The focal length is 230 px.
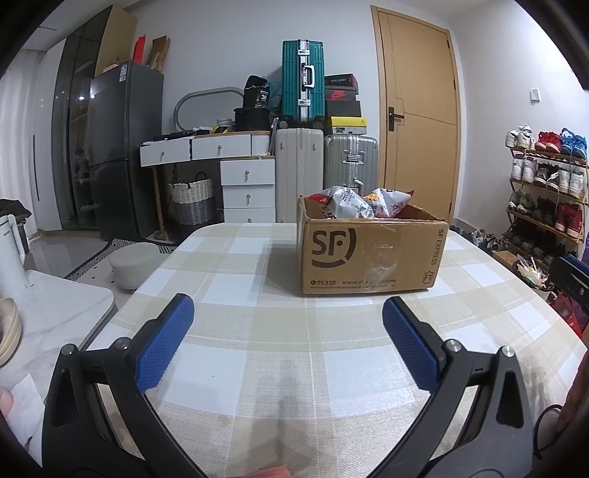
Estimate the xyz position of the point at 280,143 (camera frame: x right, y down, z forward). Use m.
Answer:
(-0.043, -0.551, 1.349)

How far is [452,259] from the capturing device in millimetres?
375

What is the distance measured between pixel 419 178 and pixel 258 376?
91.83 inches

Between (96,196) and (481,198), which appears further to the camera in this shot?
(481,198)

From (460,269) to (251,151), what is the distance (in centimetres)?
133.4

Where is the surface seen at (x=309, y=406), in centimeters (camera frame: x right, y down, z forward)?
(1.8, 14.3, 14.5)

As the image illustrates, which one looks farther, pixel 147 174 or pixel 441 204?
pixel 441 204

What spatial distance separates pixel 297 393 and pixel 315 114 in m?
1.497

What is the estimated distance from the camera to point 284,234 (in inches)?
20.22

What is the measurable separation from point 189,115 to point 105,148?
806 millimetres

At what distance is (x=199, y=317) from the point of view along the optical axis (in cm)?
24.9

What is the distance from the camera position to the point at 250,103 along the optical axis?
1313 mm

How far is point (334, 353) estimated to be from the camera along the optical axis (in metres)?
0.202

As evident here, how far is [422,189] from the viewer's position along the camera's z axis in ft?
6.566

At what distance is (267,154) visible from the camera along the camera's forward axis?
1424 millimetres

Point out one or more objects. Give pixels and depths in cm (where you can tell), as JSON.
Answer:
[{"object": "brown SF Express cardboard box", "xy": [372, 254], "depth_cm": 26.7}, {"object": "checked tablecloth", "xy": [258, 324], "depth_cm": 24.5}, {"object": "shoe rack", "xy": [545, 195]}, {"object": "white side table", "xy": [55, 313]}]

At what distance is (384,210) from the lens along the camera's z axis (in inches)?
13.35

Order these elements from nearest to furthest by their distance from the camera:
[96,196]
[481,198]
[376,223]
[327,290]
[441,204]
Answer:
[376,223]
[327,290]
[96,196]
[481,198]
[441,204]
